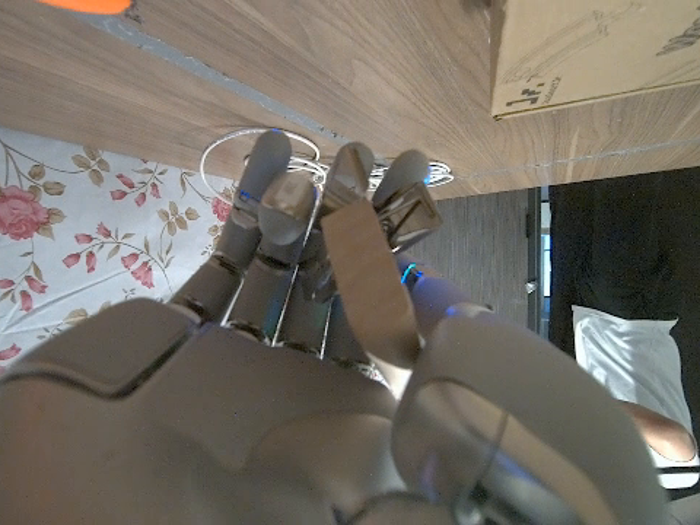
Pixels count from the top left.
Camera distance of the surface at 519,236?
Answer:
74.4 in
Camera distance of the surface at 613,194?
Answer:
63.0 in
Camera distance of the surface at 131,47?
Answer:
8.8 in
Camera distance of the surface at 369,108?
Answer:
13.8 in
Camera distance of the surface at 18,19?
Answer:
7.4 in
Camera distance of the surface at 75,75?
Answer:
9.8 in
